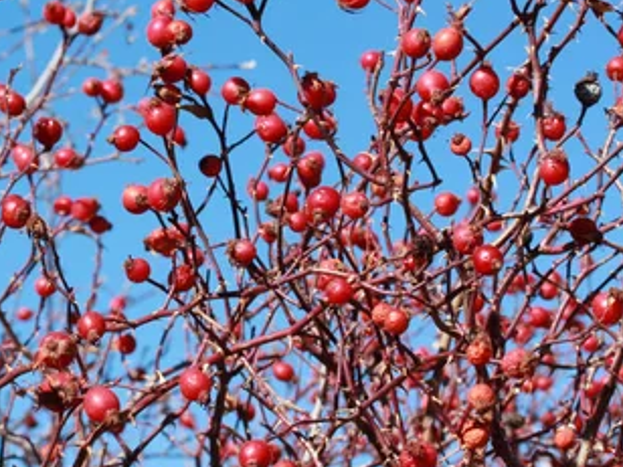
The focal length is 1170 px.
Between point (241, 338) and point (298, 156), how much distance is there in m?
0.45

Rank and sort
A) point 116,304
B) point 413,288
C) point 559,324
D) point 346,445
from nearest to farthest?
point 413,288
point 559,324
point 346,445
point 116,304

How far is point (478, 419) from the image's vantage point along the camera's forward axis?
2237mm

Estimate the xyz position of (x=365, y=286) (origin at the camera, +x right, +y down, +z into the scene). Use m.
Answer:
(0.10, 0.10, 2.22)

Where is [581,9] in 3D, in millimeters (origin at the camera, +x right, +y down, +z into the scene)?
(551, -459, 2402)

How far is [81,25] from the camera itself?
3.67 metres

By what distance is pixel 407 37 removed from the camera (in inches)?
96.2

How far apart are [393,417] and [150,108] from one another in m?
0.86

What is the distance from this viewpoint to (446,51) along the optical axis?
7.93 feet

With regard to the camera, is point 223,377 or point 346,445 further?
point 346,445

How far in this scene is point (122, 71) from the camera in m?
6.86

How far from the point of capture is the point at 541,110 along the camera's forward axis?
8.03 ft

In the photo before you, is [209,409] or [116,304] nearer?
[209,409]

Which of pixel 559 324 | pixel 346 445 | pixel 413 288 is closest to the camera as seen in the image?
pixel 413 288

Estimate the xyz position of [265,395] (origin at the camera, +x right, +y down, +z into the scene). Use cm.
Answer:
(-12, 42, 304)

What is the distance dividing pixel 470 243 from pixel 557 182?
230mm

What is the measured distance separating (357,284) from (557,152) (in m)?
0.53

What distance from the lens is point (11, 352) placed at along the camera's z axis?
365 cm

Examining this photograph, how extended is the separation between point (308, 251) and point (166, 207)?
30 centimetres

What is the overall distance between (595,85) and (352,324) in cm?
75

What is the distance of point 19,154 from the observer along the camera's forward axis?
3.26 metres

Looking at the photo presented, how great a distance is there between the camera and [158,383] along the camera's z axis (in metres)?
2.28
